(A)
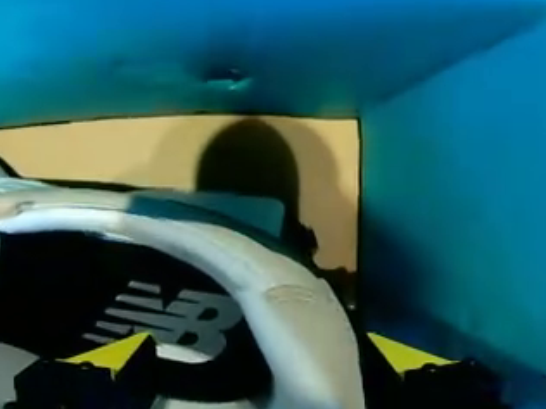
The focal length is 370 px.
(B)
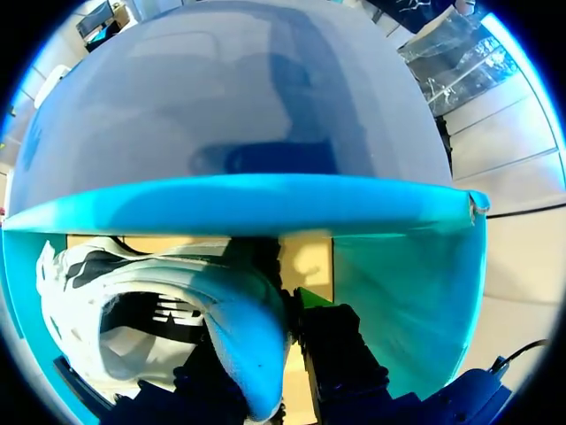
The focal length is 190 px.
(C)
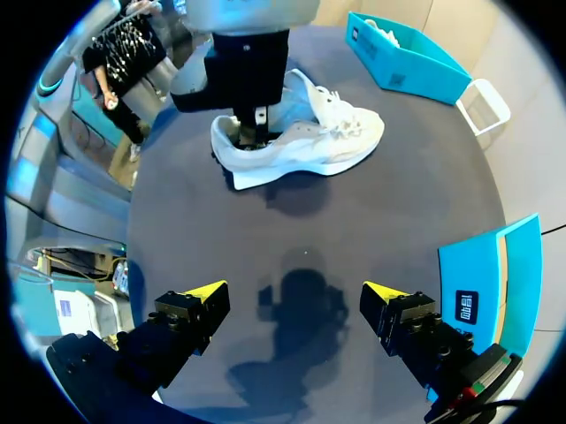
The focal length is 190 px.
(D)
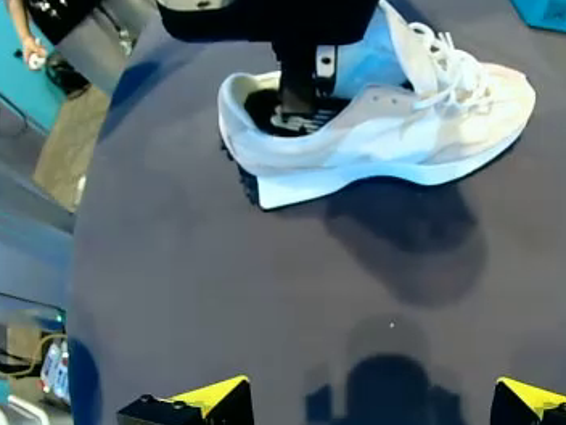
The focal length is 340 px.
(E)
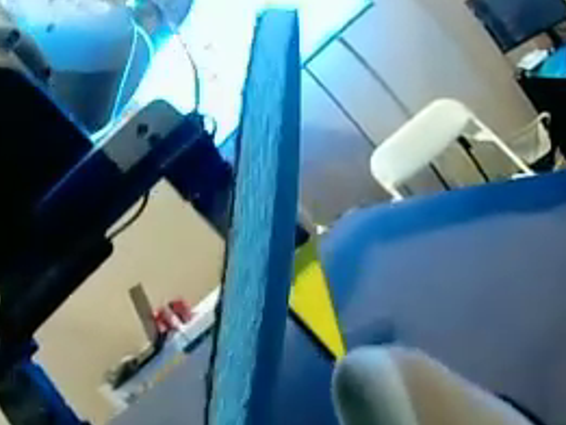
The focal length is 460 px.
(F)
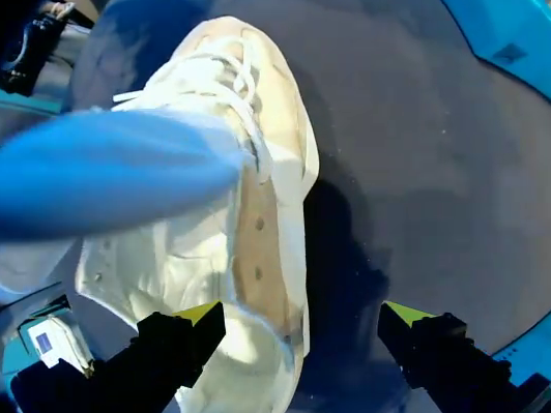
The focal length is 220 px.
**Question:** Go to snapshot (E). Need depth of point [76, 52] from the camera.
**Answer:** 27.7 cm

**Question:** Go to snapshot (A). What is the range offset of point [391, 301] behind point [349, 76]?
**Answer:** 3.0 cm

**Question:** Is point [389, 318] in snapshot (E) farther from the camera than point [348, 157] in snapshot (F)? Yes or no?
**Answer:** Yes

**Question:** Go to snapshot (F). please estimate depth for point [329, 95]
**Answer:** 15.9 cm

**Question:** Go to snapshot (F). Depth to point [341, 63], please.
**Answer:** 15.7 cm

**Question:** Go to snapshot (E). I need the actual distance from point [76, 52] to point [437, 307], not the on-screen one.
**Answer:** 33.0 cm

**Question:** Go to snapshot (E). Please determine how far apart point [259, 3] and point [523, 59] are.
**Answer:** 151.7 cm

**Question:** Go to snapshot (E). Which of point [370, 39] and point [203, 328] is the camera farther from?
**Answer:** Point [370, 39]

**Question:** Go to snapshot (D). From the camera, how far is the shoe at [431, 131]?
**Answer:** 24.0 cm

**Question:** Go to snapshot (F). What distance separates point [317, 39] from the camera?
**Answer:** 15.9 cm

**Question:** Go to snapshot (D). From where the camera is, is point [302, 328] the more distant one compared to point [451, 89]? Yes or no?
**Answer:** Yes

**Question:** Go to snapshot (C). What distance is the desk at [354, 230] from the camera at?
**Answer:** 28.2 cm

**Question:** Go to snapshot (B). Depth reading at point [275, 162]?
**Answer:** 17.3 cm

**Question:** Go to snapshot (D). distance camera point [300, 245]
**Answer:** 30.3 cm

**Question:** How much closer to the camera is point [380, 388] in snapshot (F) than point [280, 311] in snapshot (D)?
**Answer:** 12.9 cm

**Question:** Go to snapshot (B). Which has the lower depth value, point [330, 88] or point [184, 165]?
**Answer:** Point [184, 165]

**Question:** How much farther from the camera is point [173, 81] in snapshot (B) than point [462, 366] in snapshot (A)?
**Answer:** 9.5 cm

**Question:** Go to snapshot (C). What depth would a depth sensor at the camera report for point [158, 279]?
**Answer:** 27.1 cm

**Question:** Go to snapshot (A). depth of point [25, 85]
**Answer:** 10.2 cm

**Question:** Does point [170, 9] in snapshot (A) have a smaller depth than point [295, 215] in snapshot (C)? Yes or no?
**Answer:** Yes

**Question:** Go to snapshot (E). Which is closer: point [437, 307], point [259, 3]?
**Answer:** Point [437, 307]

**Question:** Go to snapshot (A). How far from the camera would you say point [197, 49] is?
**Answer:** 9.4 cm

